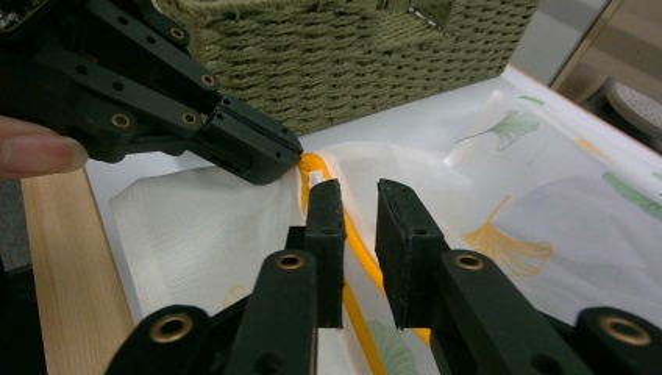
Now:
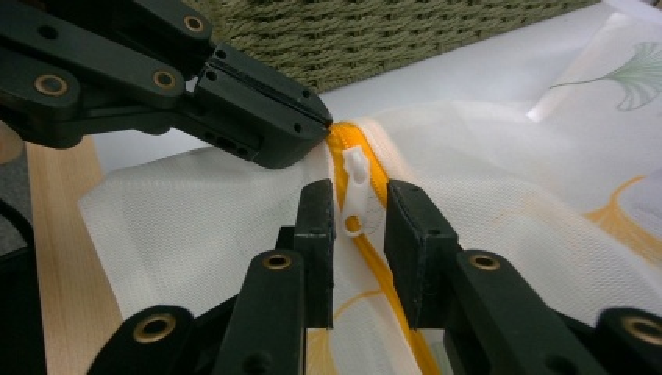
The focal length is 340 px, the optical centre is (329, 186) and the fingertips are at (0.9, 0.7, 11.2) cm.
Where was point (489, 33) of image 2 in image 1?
[415, 97]
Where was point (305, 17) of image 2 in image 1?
[270, 87]
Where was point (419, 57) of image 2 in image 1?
[360, 114]
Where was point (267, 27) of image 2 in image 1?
[241, 94]
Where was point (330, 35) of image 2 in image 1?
[289, 99]
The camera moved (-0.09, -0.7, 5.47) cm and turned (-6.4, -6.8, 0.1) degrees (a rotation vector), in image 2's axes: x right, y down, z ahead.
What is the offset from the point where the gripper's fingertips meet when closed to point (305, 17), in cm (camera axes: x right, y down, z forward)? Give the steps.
Match in image 1: (270, 87)
Lens distortion: small
With the camera's turn undone = (270, 87) rotated by (6.4, 6.8, -0.1) degrees = (309, 46)
Parallax in y = 46 - 17 = 29 px
Pixels from centre = 46 - 186 = -140 px
Depth = (focal length × move down - pixels from centre × move ahead) / parallax = (340 × (-0.7) - (-140) × 5.47) / 29 = (-238 - (-765.8)) / 29 = 527.8 / 29 = 18.2 cm
Right of the camera = (x - centre x) × depth / focal length = (305 - 329) × 18.2 / 340 = -1.3 cm
Down from the camera = (y - centre y) × depth / focal length = (17 - 186) × 18.2 / 340 = -9.0 cm
Offset = (right, down, depth) - fingertips = (-1.3, -9.0, 18.2) - (0.9, 0.7, 11.2) = (-2.2, -9.7, 7.0) cm
Would the fingertips close on that exact spot? no
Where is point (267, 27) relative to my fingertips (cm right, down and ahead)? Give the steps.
Match in image 1: (241, 94)
Lens distortion: small
With the camera's turn undone = (241, 94) rotated by (6.4, 6.8, -0.1) degrees = (280, 55)
Parallax in y = 55 - 27 = 28 px
Pixels from centre = 55 - 186 = -131 px
Depth = (focal length × move down - pixels from centre × move ahead) / parallax = (340 × (-0.7) - (-131) × 5.47) / 28 = (-238 - (-716.57)) / 28 = 478.57 / 28 = 17.1 cm
Right of the camera = (x - centre x) × depth / focal length = (267 - 329) × 17.1 / 340 = -3.1 cm
Down from the camera = (y - centre y) × depth / focal length = (27 - 186) × 17.1 / 340 = -8.0 cm
Offset = (right, down, depth) - fingertips = (-3.1, -8.0, 17.1) - (0.9, 0.7, 11.2) = (-4.0, -8.7, 5.9) cm
Would the fingertips close on that exact spot? no
